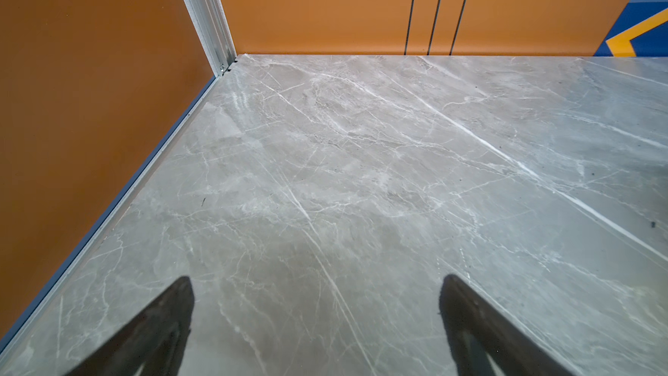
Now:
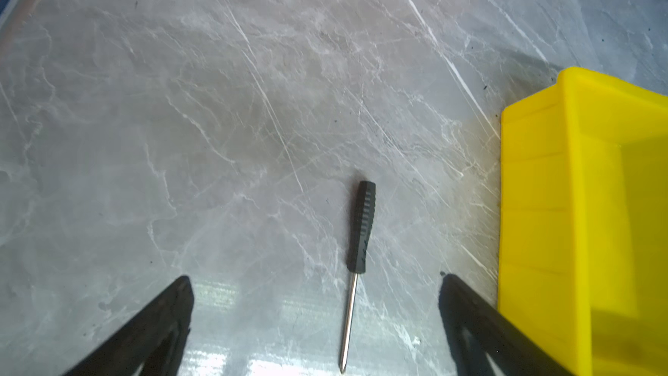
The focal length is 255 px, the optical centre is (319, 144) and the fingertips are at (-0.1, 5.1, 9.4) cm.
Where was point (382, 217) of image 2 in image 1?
out of view
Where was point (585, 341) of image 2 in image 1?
out of view
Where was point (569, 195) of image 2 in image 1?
out of view
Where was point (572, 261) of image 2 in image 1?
out of view
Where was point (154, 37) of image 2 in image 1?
[215, 231]
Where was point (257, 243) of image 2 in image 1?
out of view
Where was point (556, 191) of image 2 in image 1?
out of view
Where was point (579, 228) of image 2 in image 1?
out of view
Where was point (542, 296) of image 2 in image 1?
out of view
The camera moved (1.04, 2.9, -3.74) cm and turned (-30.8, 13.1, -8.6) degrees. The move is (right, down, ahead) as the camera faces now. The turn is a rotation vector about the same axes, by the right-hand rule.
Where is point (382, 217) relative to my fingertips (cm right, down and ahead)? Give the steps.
Same point in image 1: out of view, so can't triangulate
Depth by eye ≈ 24.3 cm
Right of the camera ≈ 6.0 cm
Down from the camera ≈ 6.5 cm
Offset = (right, down, depth) - fingertips = (6.0, 6.5, 24.3) - (-0.1, 5.1, 9.4) = (6.1, 1.4, 14.9) cm
Between the fingers? no
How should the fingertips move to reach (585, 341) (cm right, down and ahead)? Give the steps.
Same point in image 1: out of view, so can't triangulate
Depth by eye ≈ 17.0 cm
Right of the camera ≈ 17.8 cm
Down from the camera ≈ 12.3 cm
Offset = (right, down, depth) - fingertips = (17.8, 12.3, 17.0) - (-0.1, 5.1, 9.4) = (17.9, 7.2, 7.6) cm
Between the fingers? no
